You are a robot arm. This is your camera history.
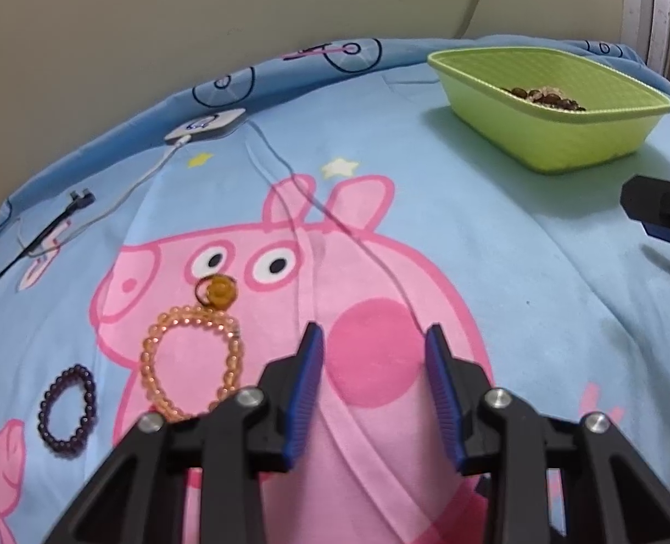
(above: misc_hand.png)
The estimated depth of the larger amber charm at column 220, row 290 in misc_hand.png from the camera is 7 inches.
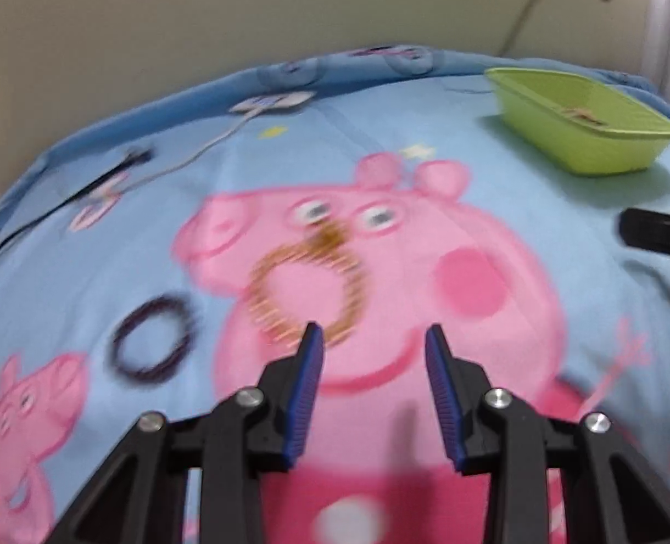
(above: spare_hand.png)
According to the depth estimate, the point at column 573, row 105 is 12 inches from the camera.
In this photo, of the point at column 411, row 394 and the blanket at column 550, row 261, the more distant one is the blanket at column 550, row 261.
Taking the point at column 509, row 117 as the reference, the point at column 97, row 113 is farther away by 4 inches.
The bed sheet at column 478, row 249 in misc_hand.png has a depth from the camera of 6 inches.
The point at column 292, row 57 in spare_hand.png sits 15 inches from the camera.
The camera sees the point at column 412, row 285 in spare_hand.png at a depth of 7 inches.
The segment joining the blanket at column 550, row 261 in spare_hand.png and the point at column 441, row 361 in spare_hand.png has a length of 5 inches.
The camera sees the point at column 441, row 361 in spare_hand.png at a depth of 4 inches.
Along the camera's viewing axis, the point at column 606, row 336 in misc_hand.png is 4 inches out.
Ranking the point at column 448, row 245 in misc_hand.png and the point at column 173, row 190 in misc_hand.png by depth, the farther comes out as the point at column 173, row 190 in misc_hand.png.
